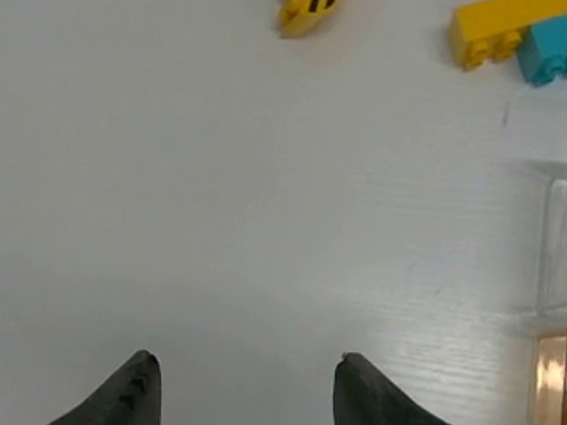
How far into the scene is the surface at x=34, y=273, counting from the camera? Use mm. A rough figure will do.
Looks like 377mm.
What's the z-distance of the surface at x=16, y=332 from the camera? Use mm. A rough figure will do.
The camera is 371mm from the surface at x=16, y=332.
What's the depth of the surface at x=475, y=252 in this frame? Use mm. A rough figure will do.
That's 359mm.
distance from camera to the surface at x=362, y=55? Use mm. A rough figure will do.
That's 386mm.
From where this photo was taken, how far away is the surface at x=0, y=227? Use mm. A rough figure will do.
Its depth is about 384mm.
